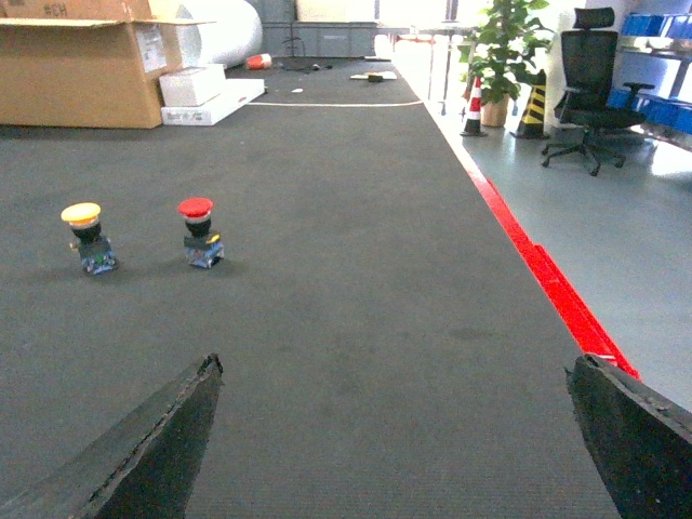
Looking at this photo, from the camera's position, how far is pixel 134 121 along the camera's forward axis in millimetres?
1130

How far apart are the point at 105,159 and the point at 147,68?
0.323 meters

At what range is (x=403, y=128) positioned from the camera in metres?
1.166

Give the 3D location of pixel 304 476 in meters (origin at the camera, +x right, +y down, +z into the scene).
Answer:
(-0.034, 0.144, 0.301)

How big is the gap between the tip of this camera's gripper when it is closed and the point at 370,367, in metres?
0.295

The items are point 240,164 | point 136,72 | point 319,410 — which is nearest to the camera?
point 319,410

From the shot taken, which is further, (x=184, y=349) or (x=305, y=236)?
(x=305, y=236)

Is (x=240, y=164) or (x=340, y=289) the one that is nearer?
(x=340, y=289)

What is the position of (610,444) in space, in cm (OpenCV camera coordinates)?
(5.1, 3.5, 8.7)

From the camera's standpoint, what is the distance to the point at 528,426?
13.26 inches

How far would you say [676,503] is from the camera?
73 mm

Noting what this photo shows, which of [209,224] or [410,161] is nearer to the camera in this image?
[209,224]

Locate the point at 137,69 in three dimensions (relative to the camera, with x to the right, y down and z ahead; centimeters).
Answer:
(-53.1, -49.1, 106.7)

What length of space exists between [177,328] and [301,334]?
0.124m

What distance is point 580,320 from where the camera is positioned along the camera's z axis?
45.9 centimetres

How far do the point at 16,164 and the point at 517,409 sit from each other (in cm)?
103.4

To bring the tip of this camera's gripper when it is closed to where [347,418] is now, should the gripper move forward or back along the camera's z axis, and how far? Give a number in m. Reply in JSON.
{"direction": "forward", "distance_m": 0.240}

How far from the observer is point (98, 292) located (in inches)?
19.15

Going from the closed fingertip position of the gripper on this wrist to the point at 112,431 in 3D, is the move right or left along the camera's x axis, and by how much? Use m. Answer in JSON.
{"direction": "left", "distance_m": 0.049}

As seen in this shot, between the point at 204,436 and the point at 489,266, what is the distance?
50.3cm

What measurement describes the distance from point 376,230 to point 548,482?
41.0 cm

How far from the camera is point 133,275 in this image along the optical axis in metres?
0.516

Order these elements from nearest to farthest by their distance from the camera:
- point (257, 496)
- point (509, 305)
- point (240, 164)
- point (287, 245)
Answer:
1. point (257, 496)
2. point (509, 305)
3. point (287, 245)
4. point (240, 164)

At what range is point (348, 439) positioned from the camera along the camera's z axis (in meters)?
0.326

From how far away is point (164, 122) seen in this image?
117.9 centimetres

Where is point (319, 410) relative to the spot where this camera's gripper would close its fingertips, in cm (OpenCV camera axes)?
(-3.6, 9.1, 24.7)

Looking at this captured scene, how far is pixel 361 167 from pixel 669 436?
2.804 ft
